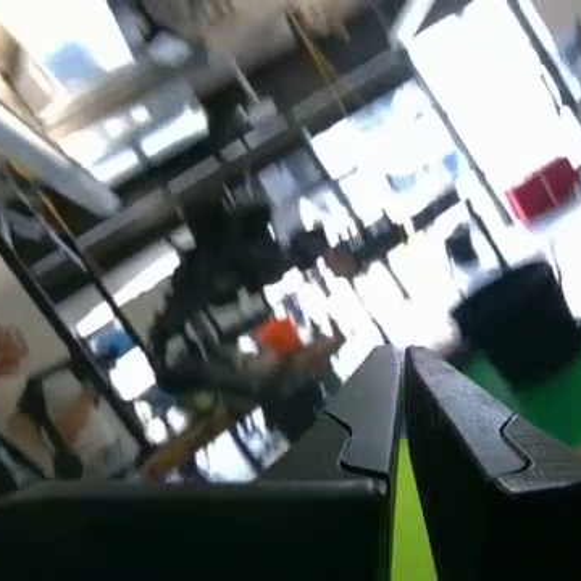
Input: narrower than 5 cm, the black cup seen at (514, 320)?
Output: no
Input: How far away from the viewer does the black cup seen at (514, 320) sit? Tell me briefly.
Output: I'd estimate 58.6 cm.
